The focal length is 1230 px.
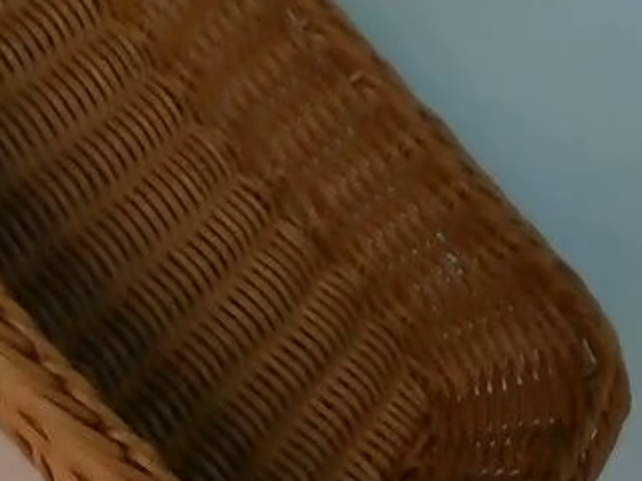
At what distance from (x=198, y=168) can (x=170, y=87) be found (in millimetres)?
32

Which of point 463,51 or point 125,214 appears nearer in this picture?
point 125,214

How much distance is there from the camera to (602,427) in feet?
1.360

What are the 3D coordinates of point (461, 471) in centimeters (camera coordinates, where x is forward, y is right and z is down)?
(41.6, 4.6, 7.7)

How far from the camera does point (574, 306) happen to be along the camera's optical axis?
17.04 inches

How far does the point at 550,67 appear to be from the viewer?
613 mm

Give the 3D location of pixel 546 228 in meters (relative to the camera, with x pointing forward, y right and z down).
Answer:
(0.553, 0.098, -0.005)

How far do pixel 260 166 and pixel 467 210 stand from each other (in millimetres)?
76

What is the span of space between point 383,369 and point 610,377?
77 millimetres

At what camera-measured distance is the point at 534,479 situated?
39.6cm

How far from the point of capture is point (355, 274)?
17.80 inches

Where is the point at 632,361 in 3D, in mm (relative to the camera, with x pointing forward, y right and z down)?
(546, 133, 52)

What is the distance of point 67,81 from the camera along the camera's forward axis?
418 millimetres

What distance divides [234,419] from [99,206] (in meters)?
0.083

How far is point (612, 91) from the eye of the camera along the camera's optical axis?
0.637 metres

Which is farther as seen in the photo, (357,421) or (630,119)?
(630,119)

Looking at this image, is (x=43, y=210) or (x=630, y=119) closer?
(x=43, y=210)

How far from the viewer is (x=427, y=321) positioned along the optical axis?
1.488 ft

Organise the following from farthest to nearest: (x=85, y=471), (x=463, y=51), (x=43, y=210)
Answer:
1. (x=463, y=51)
2. (x=43, y=210)
3. (x=85, y=471)

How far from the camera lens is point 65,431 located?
289 mm

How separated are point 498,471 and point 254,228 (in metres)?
0.117

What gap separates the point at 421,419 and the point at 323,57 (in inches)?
5.25

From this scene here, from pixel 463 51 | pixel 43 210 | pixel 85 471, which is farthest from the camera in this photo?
pixel 463 51
